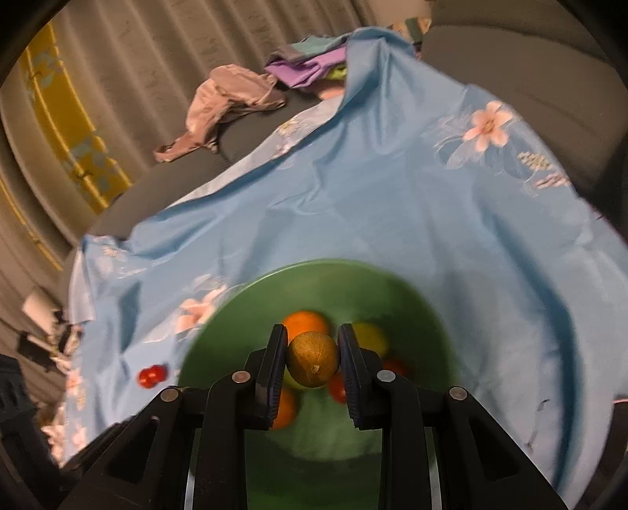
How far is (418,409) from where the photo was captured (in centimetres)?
6.0

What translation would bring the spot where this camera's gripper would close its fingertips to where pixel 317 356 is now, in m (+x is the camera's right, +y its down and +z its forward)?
(0.001, 0.002, -0.028)

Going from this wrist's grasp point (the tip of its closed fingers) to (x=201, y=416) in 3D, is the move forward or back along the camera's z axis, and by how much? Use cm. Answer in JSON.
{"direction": "back", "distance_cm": 6.7}

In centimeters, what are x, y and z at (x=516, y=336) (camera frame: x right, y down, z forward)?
(18.5, 6.1, 15.6)

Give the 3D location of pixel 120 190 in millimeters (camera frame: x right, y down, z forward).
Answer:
(-842, -347, 767)

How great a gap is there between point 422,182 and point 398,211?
78 millimetres

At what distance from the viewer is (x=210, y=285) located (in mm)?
355

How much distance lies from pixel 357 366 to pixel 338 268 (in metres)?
0.119

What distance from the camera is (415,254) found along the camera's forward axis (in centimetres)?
26.8

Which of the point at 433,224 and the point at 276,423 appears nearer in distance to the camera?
the point at 276,423

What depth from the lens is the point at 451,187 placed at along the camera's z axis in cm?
31.4

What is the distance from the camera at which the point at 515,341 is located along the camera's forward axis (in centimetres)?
15.4

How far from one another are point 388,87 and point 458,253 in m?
0.413

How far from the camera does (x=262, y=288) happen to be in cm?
21.8

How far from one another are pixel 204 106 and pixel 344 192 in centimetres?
40.7

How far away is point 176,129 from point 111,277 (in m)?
0.641

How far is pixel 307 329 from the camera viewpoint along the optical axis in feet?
0.691

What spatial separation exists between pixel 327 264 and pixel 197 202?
1.449 feet

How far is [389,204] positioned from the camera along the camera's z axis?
1.131 ft

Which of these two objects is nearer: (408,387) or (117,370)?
(408,387)

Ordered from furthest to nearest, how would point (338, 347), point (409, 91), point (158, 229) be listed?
1. point (158, 229)
2. point (409, 91)
3. point (338, 347)

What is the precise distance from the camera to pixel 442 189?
31.8cm

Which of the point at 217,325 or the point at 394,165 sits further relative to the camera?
the point at 394,165

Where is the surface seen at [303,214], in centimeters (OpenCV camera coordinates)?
(-1.5, -9.1, 39.5)

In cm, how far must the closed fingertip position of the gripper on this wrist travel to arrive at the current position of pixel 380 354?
8.1

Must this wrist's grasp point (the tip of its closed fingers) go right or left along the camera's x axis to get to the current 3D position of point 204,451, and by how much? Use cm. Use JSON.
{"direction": "left", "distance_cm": 2.9}

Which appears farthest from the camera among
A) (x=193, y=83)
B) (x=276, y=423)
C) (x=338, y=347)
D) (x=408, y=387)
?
(x=193, y=83)
